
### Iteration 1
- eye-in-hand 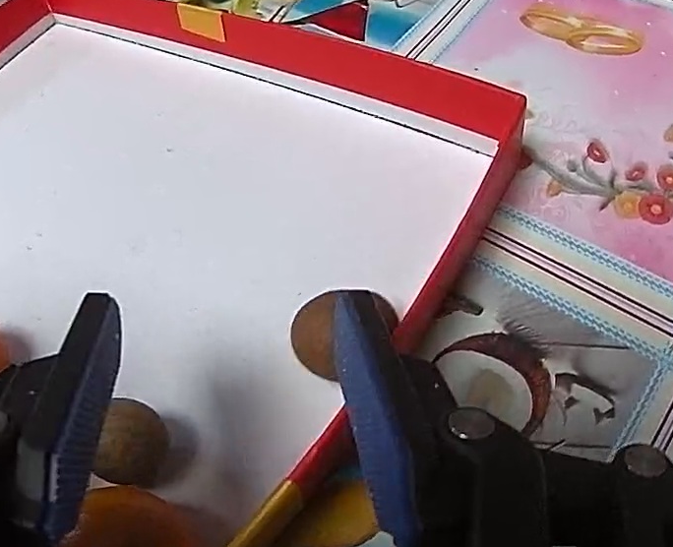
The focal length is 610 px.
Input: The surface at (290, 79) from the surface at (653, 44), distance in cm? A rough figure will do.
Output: 14 cm
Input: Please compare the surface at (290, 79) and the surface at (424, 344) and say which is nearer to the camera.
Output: the surface at (424, 344)

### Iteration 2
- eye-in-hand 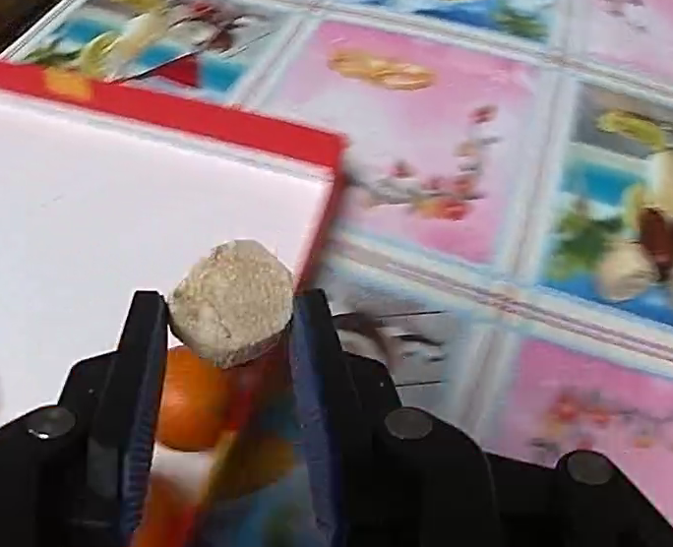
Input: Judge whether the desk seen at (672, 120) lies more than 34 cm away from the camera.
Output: no

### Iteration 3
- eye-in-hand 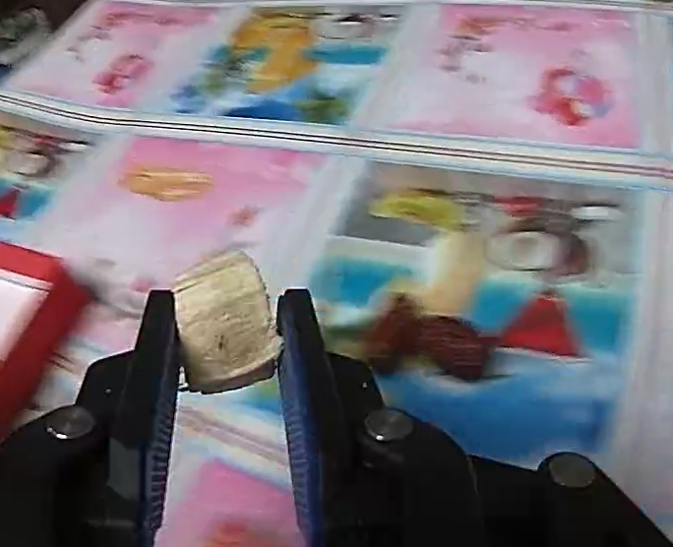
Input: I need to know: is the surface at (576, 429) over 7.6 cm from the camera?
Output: yes
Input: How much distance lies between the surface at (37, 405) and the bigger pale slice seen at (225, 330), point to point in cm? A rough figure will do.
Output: 15 cm
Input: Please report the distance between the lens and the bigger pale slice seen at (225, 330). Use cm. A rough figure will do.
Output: 11 cm
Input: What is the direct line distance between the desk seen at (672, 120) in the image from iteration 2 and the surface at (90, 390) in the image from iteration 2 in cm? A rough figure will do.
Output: 29 cm
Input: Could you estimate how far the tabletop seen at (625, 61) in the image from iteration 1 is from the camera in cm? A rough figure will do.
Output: 20 cm
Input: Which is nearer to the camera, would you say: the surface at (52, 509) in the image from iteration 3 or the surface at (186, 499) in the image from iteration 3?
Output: the surface at (52, 509) in the image from iteration 3
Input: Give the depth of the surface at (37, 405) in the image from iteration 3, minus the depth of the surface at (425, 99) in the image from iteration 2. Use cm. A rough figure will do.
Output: -6 cm
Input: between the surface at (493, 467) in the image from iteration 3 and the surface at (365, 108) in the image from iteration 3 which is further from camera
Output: the surface at (365, 108) in the image from iteration 3
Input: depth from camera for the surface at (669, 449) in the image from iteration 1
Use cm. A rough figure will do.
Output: 13 cm
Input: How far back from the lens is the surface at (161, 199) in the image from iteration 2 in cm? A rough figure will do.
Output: 24 cm
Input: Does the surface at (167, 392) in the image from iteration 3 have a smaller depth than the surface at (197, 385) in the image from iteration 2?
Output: yes
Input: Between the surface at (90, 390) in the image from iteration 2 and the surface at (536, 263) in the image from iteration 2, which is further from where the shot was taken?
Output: the surface at (536, 263) in the image from iteration 2
